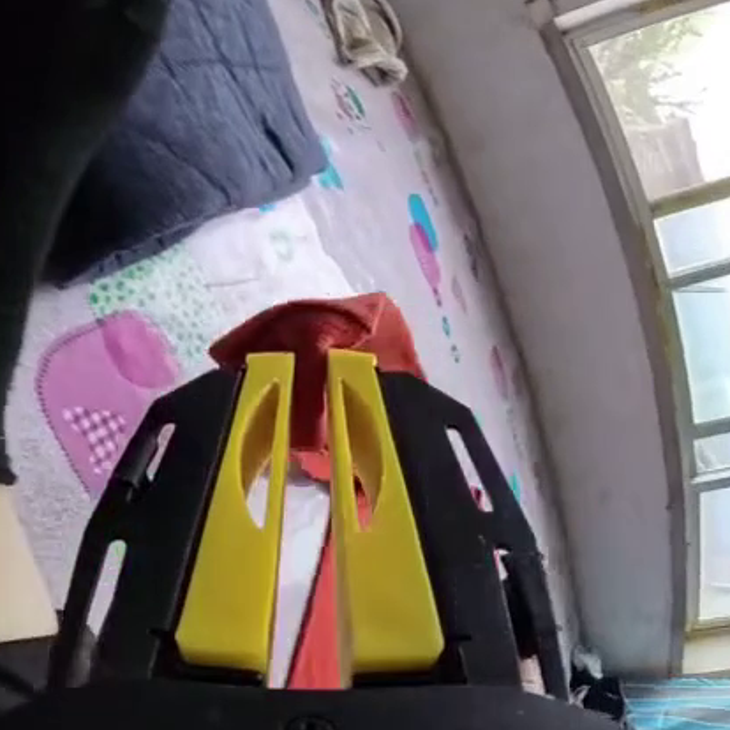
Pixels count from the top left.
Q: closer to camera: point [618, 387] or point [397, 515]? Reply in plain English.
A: Point [397, 515] is closest.
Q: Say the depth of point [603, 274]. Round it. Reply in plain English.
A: Around 1.2 metres.
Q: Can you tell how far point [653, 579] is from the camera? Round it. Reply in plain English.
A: 1.5 metres or so.
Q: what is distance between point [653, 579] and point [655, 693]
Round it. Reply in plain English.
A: roughly 0.5 metres
